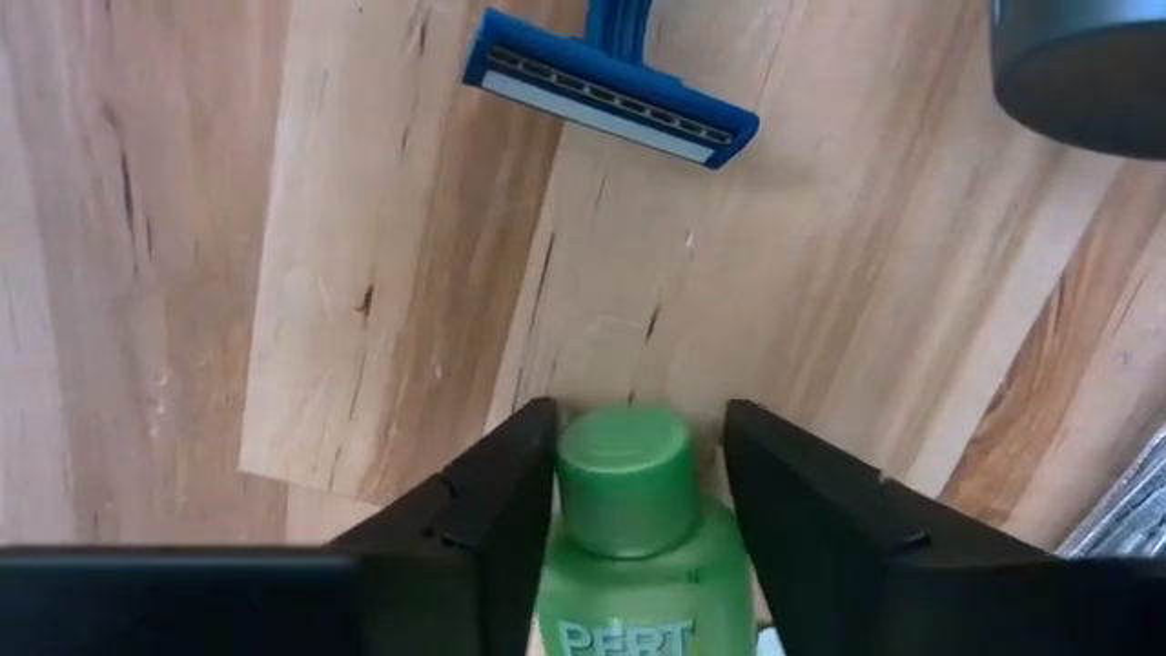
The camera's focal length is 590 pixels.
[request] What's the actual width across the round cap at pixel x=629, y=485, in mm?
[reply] 20 mm
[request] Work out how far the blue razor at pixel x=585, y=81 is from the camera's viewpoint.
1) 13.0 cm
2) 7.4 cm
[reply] 2
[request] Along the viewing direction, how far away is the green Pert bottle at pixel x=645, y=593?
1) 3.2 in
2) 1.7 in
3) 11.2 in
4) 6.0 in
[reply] 1
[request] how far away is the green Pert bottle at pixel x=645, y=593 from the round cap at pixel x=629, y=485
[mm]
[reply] 15 mm
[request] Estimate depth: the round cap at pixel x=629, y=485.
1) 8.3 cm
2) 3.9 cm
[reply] 1
